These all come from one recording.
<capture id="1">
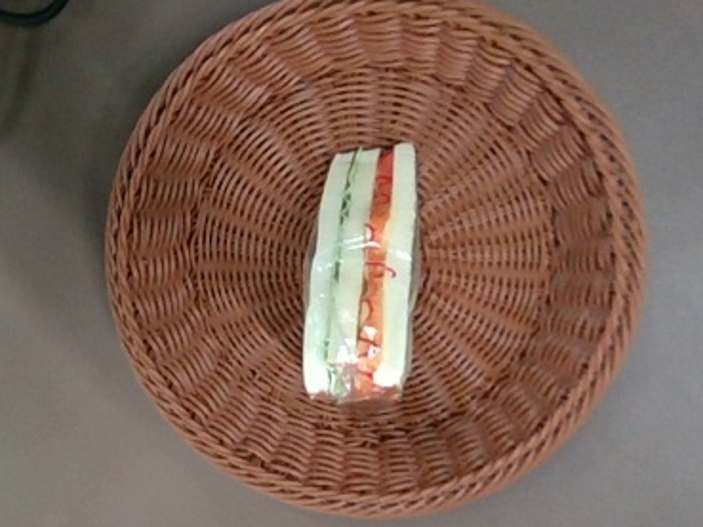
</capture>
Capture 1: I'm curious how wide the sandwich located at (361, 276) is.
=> ~5.2 centimeters.
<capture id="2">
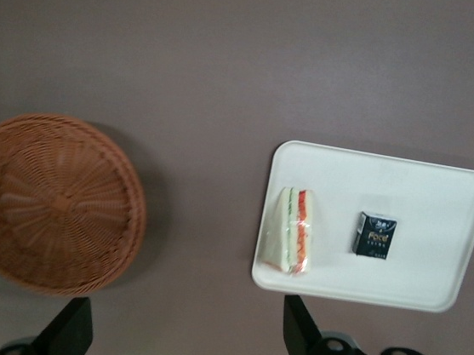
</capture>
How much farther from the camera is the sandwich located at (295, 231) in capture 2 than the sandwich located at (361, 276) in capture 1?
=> 18.9 centimeters.
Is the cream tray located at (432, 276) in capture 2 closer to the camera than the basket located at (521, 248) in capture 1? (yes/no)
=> No.
